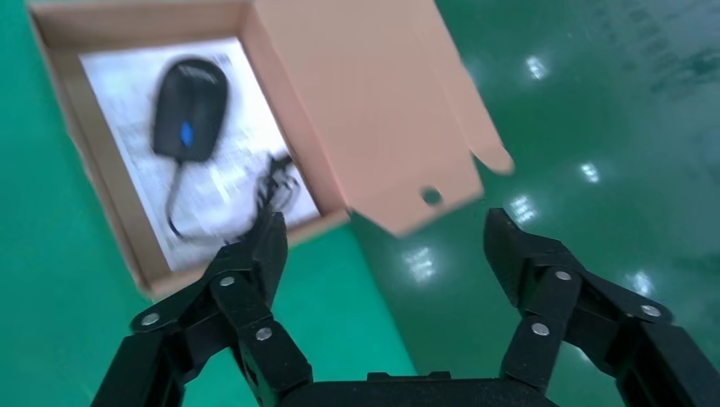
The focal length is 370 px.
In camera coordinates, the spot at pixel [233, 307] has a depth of 3.8 inches.
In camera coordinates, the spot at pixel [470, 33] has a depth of 24.4 inches.
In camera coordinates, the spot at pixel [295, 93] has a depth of 14.0 inches.
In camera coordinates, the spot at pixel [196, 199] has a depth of 13.3 inches.
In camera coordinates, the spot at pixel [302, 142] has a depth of 14.7 inches.
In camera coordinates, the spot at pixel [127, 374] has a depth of 3.0 inches.
